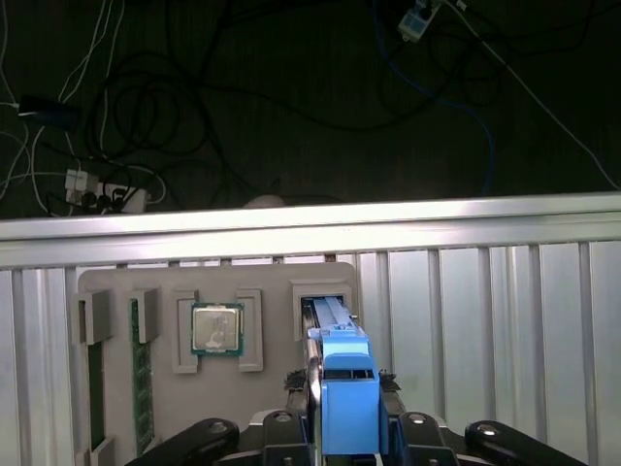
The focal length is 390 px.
quick check: the grey tray near [273, 282] or the disk near [340, 340] closer to cam? the disk
quick check: the spot at [435, 445] or the spot at [378, 48] closer to cam? the spot at [435, 445]
quick check: the spot at [216, 76] or the spot at [5, 230] closer to cam? the spot at [5, 230]
